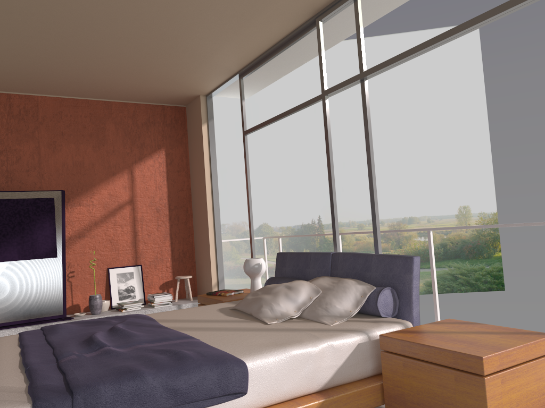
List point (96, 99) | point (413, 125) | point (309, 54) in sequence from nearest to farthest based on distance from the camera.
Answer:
point (309, 54) < point (96, 99) < point (413, 125)

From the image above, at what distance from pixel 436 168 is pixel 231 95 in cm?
1772

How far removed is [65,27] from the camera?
433cm

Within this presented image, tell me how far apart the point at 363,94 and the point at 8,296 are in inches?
177

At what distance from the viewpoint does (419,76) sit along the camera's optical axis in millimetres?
22773

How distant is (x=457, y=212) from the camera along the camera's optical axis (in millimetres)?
22203

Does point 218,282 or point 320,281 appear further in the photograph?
point 218,282

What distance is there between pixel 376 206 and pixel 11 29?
3.63 m

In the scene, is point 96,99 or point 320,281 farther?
point 96,99

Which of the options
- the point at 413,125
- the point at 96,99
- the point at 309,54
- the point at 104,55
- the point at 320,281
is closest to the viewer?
the point at 320,281

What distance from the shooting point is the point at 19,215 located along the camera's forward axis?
5.57 m

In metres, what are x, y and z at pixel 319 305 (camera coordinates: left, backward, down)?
(-0.31, -3.06, 0.66)

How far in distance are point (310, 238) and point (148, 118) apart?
1703 cm

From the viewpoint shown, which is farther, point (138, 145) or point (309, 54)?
point (138, 145)

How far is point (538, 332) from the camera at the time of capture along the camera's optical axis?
2.32 m

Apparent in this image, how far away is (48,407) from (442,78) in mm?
23649

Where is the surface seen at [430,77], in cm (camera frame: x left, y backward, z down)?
(-759, -2269, -610)

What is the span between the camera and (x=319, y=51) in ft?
14.5

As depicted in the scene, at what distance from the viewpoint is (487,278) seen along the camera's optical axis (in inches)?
860

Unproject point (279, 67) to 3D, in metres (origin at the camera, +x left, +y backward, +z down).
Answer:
(-0.08, -5.80, -1.68)

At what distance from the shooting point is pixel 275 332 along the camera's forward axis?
9.03ft

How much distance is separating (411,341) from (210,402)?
1.01 meters

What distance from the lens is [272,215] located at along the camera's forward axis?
2359cm
